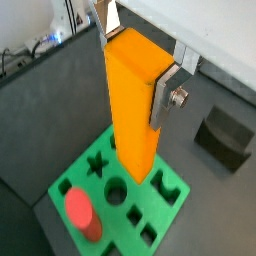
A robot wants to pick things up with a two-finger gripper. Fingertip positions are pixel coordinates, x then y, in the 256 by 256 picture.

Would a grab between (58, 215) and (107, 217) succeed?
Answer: Yes

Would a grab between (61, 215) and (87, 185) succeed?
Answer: Yes

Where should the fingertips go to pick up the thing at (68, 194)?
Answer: [[69, 231], [96, 198]]

